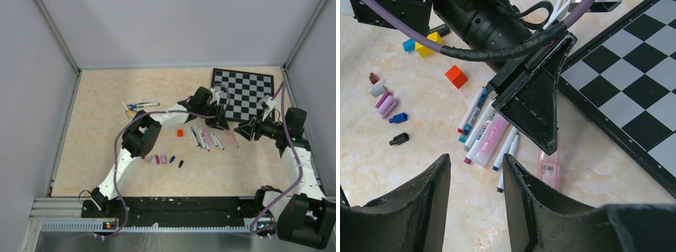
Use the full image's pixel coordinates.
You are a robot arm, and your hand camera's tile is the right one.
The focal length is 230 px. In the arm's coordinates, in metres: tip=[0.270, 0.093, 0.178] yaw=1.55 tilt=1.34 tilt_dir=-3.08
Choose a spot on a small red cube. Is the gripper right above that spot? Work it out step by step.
Small red cube: at (456, 76)
Where the gripper would land: (520, 198)
Offset right in the image: about -0.088 m
Offset up in the image: about 0.197 m
Image right, in the arm's axes = (cos(yaw), sin(yaw)) = (cos(1.55), sin(1.55)) = (0.021, 1.000)
Image up, in the arm's axes = (-sin(yaw), cos(yaw)) = (-1.000, 0.021)
Move = offset right * image right + offset up * image up = -0.088 * (0.021, 1.000) + 0.197 * (-1.000, 0.021) = (-0.199, -0.084) m
Goal = tip + move = (0.270, 0.093) + (-0.199, -0.084) = (0.071, 0.009) m
Distance to move = sqrt((-0.199)^2 + (-0.084)^2) = 0.216 m
Lined up (within 0.02 m)? 0.216 >= 0.02, so no
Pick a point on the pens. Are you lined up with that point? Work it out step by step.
Pens: at (481, 134)
Where the gripper would land: (520, 198)
Offset right in the image: about -0.050 m
Offset up in the image: about 0.092 m
Image right, in the arm's axes = (cos(yaw), sin(yaw)) = (cos(1.55), sin(1.55)) = (0.021, 1.000)
Image up, in the arm's axes = (-sin(yaw), cos(yaw)) = (-1.000, 0.021)
Move = offset right * image right + offset up * image up = -0.050 * (0.021, 1.000) + 0.092 * (-1.000, 0.021) = (-0.093, -0.048) m
Goal = tip + move = (0.270, 0.093) + (-0.093, -0.048) = (0.177, 0.045) m
Distance to move = sqrt((-0.093)^2 + (-0.048)^2) = 0.105 m
Lined up (within 0.02 m)? 0.105 >= 0.02, so no
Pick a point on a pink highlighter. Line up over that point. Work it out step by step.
Pink highlighter: at (549, 169)
Where the gripper would land: (520, 198)
Offset right in the image: about 0.040 m
Offset up in the image: about 0.033 m
Image right, in the arm's axes = (cos(yaw), sin(yaw)) = (cos(1.55), sin(1.55)) = (0.021, 1.000)
Image up, in the arm's axes = (-sin(yaw), cos(yaw)) = (-1.000, 0.021)
Move = offset right * image right + offset up * image up = 0.040 * (0.021, 1.000) + 0.033 * (-1.000, 0.021) = (-0.032, 0.041) m
Goal = tip + move = (0.270, 0.093) + (-0.032, 0.041) = (0.238, 0.134) m
Distance to move = sqrt((-0.032)^2 + 0.041^2) = 0.052 m
Lined up before moving (within 0.02 m)? 0.052 >= 0.02, so no
